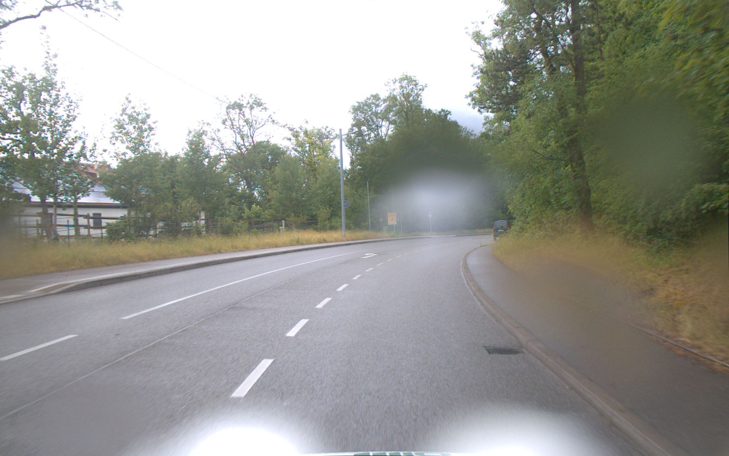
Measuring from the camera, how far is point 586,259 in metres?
12.9

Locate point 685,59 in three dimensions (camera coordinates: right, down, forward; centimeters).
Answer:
(325, -161, 631)

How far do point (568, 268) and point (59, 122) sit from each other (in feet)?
73.9

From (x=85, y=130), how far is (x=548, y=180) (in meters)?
21.4

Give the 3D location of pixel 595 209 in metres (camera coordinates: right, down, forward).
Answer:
(5.76, -0.37, 15.68)

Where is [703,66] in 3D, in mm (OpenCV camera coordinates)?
(3400, -1533, 6262)

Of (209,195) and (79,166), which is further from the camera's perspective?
(209,195)

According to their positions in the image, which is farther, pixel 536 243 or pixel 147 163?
pixel 147 163

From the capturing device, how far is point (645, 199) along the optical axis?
12.2m

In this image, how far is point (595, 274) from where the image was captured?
36.5ft

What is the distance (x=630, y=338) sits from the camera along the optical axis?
7320mm

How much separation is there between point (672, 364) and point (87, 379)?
18.5ft

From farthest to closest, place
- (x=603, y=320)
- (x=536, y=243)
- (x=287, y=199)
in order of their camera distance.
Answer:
(x=287, y=199)
(x=536, y=243)
(x=603, y=320)

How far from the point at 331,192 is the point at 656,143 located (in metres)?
51.9

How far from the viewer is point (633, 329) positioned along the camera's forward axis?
770 centimetres

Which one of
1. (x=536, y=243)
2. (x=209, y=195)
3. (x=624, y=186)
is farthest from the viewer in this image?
(x=209, y=195)

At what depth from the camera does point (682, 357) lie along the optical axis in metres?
6.20

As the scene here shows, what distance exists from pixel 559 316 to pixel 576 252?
4.35 m

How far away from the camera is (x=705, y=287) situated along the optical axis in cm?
779

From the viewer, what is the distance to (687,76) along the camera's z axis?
6.59 m

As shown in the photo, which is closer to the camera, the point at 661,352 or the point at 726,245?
the point at 661,352

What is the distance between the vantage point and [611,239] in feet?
45.2

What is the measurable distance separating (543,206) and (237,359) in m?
18.3
